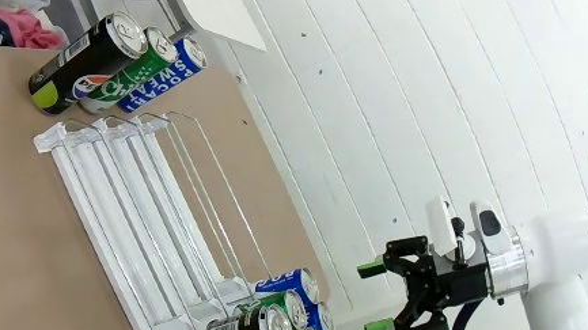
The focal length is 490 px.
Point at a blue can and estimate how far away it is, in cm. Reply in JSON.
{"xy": [190, 61], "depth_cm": 60.6}
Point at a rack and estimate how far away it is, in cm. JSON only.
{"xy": [121, 166], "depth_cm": 60.5}
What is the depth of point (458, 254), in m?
0.523
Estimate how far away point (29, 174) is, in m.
0.470
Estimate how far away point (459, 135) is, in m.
1.837
